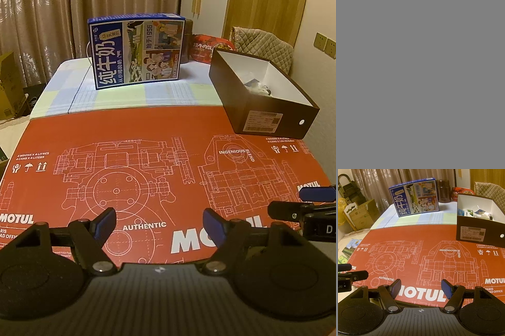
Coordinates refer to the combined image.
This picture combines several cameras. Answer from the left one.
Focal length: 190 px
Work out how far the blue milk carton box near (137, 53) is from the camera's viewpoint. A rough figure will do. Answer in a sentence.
In this image, the depth of the blue milk carton box near (137, 53) is roughly 490 millimetres.
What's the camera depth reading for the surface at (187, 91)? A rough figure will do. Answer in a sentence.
The camera is separated from the surface at (187, 91) by 569 millimetres.
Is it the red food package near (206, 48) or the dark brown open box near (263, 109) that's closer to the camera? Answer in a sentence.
Between the red food package near (206, 48) and the dark brown open box near (263, 109), the one more in the foreground is the dark brown open box.
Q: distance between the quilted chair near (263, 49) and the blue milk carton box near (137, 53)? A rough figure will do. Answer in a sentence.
Measured in 3D, the distance from the quilted chair near (263, 49) to the blue milk carton box near (137, 53) is 695 millimetres.
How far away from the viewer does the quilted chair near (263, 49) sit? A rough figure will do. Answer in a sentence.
The camera depth at the quilted chair near (263, 49) is 759 millimetres.
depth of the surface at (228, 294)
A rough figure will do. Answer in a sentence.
The surface at (228, 294) appears at a camera distance of 47 millimetres.
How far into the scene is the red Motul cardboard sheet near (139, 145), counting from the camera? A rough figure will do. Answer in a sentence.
The distance from the camera to the red Motul cardboard sheet near (139, 145) comes out to 408 millimetres.
